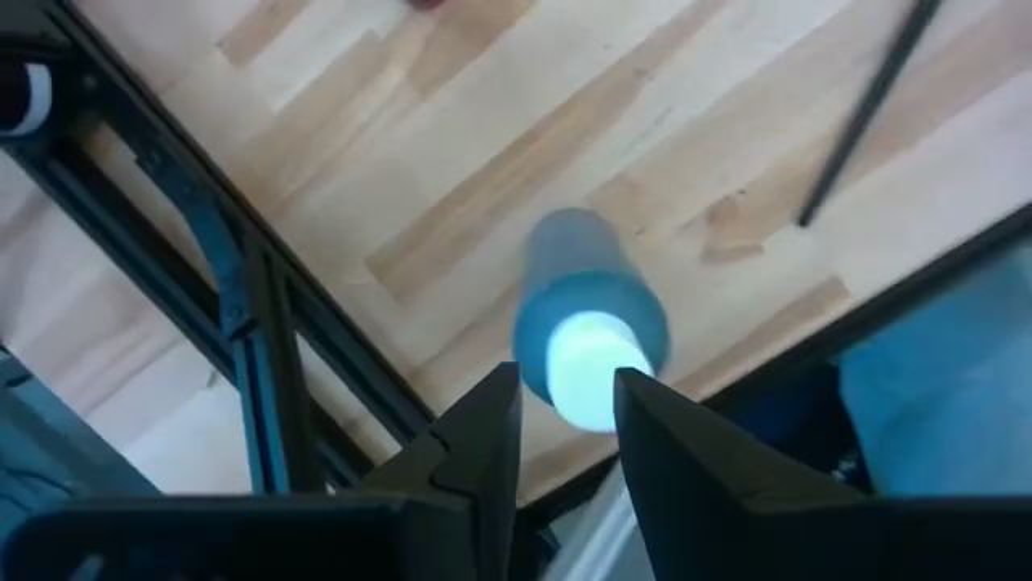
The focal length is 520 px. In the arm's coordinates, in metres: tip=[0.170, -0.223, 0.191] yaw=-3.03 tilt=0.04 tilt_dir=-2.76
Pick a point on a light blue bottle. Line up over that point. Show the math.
Light blue bottle: at (568, 265)
Spot straight below the gripper: (548, 305)
Error right in the image: about 0.008 m
Error up in the image: about 0.007 m
Image right, in the arm's axes = (cos(yaw), sin(yaw)) = (cos(-3.03), sin(-3.03)) = (-0.994, -0.111)
Image up, in the arm's axes = (-sin(yaw), cos(yaw)) = (0.111, -0.994)
Move = error right * image right + error up * image up = 0.008 * (-0.994, -0.111) + 0.007 * (0.111, -0.994) = (-0.007, -0.008) m
New position = tip + move = (0.170, -0.223) + (-0.007, -0.008) = (0.163, -0.231) m
Distance to move = sqrt((-0.007)^2 + (-0.008)^2) = 0.011 m
Lined up already (within 0.02 m)? 0.011 < 0.02, so yes
